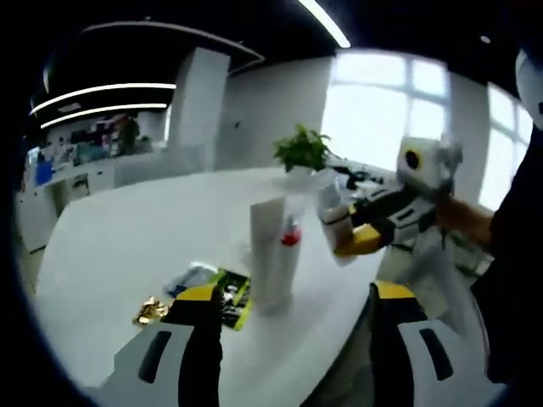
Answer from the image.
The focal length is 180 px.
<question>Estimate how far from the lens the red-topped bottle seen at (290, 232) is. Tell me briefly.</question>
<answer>The red-topped bottle seen at (290, 232) has a depth from the camera of 251 mm.</answer>
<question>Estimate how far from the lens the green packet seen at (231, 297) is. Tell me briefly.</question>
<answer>The green packet seen at (231, 297) has a depth from the camera of 271 mm.</answer>
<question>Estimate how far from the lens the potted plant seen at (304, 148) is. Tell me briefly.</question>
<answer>The potted plant seen at (304, 148) has a depth from the camera of 1008 mm.</answer>
